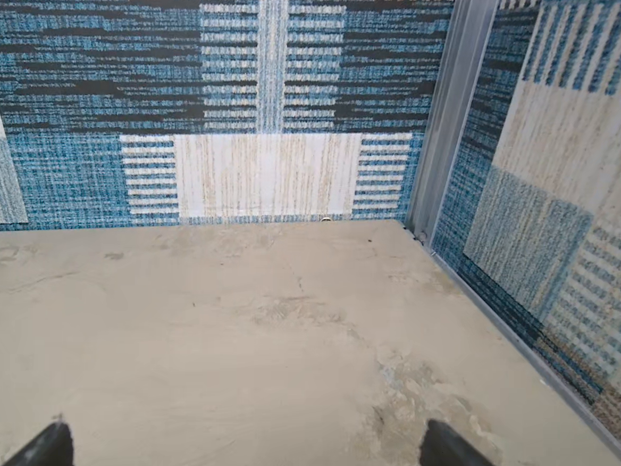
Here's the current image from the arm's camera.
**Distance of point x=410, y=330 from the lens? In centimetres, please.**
34.2 cm

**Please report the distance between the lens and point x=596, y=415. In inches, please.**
13.7 in

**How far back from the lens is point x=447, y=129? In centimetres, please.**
49.8 cm

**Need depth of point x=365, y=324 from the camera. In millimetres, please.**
341 mm

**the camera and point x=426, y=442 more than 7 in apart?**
No

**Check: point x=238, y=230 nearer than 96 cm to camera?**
Yes

